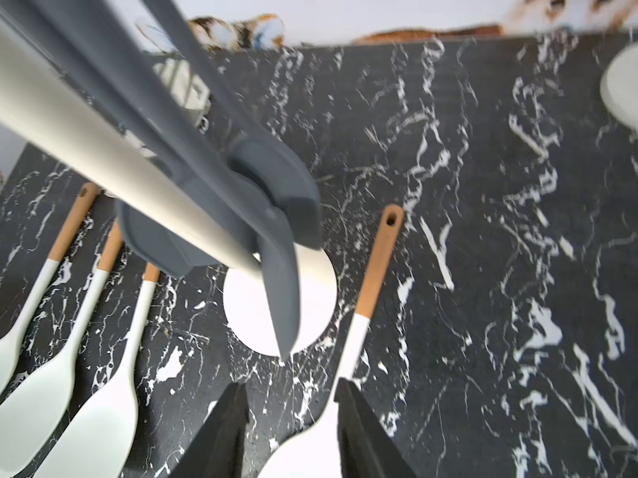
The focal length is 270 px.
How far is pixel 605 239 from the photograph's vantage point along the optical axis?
296 mm

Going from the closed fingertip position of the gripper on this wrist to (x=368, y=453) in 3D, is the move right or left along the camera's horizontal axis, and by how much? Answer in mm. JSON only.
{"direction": "right", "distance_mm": 22}

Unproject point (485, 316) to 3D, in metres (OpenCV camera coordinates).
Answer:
(0.164, 0.073, 0.285)

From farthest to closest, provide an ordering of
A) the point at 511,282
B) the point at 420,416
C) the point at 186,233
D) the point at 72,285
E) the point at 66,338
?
the point at 72,285 → the point at 66,338 → the point at 511,282 → the point at 420,416 → the point at 186,233

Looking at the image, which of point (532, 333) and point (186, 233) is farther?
point (532, 333)

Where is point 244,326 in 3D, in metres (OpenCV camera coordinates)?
(-0.089, 0.097, 0.307)

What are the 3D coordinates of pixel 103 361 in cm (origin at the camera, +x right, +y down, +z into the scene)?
(-28.1, 14.8, 31.8)

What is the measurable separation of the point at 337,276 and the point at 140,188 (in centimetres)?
23.9

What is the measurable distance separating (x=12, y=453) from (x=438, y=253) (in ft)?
1.682

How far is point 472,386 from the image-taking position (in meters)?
0.267

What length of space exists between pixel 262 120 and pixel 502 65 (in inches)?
12.91

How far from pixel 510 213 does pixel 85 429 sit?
522 millimetres

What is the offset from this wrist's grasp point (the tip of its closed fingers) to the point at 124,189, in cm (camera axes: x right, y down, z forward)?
(-6.9, -7.0, 0.6)

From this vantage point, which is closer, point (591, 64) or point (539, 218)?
point (539, 218)

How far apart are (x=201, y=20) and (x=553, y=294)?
611 millimetres

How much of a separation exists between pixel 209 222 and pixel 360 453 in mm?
126

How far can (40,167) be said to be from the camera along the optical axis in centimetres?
44.4

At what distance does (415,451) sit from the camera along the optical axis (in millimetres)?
255

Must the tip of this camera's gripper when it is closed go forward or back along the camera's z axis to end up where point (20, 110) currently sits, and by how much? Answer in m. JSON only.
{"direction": "back", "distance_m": 0.029}

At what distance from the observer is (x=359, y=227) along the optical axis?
332 mm

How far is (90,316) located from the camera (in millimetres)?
337

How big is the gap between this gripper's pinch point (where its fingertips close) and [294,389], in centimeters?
21.4

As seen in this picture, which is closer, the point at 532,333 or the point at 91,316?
the point at 532,333

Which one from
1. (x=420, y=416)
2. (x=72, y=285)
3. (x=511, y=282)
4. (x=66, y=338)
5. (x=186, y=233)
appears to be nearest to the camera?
(x=186, y=233)

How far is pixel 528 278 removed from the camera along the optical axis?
0.292m

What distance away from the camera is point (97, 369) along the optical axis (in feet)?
1.034

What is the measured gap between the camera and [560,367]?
0.265 meters
